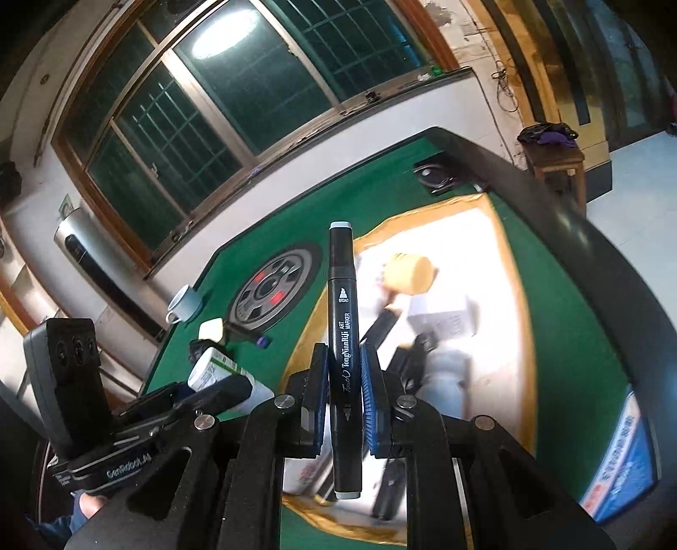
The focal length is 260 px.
Question: Please report the distance between the lens and the spot at (293, 192).
Answer: About 1.41 m

Question: Estimate the distance between the camera and the spot at (331, 152).
Answer: About 1.27 m

Question: How far does the spot at (235, 357) lie from the point of view of this shot?
Answer: About 0.35 m

Question: Distance of the spot at (194, 271) from camera < 3 m?
Answer: Yep

